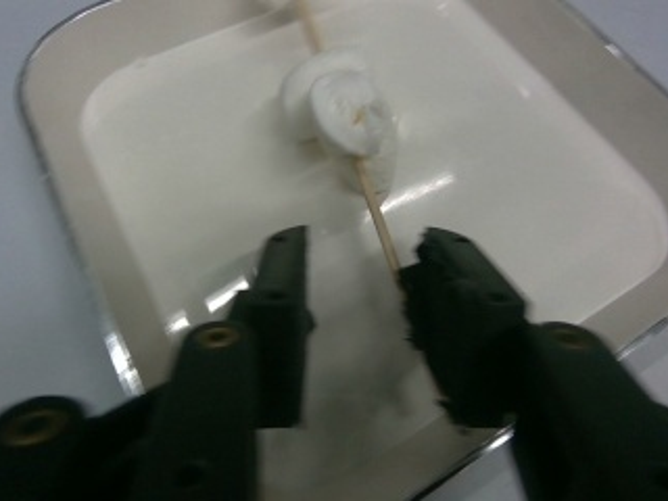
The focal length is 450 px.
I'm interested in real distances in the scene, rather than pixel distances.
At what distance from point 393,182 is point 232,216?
0.149 ft

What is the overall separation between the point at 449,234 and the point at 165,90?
4.00 inches

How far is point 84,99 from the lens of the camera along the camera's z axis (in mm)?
135

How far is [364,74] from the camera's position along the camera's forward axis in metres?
0.110

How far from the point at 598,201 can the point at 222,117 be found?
11.1 centimetres

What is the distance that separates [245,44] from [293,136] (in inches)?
1.79

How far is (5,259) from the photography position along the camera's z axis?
11.8 cm

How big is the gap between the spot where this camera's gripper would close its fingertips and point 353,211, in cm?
2.1

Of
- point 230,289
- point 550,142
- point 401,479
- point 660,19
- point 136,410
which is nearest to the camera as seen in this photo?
point 136,410

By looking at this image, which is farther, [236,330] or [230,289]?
[230,289]

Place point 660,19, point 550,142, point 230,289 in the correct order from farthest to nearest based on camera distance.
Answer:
point 660,19
point 550,142
point 230,289

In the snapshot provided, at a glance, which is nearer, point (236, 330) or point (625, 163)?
point (236, 330)

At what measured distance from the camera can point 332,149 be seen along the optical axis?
0.358 ft

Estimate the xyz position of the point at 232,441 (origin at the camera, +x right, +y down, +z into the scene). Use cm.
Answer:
(-1.0, 1.9, 4.6)

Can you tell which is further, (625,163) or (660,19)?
(660,19)

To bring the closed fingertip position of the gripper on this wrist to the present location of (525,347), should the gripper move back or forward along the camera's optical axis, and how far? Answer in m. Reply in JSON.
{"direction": "back", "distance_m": 0.046}

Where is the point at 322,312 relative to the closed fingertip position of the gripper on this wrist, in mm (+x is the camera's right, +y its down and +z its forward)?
(-10, 8, -1)

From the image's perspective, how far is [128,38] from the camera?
13.7cm

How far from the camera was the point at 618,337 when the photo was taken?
10.0 centimetres

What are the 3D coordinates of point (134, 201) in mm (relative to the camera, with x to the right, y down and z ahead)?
(-55, -14, 124)

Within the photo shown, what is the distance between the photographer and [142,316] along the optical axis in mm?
104

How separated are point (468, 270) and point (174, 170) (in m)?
0.089

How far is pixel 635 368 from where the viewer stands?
111 mm

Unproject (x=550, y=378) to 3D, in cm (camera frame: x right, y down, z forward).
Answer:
(2.9, 1.7, 6.0)

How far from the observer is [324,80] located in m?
0.107

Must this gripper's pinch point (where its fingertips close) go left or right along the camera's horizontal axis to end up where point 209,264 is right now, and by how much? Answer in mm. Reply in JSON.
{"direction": "left", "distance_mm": 39}

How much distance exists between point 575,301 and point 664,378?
27 mm
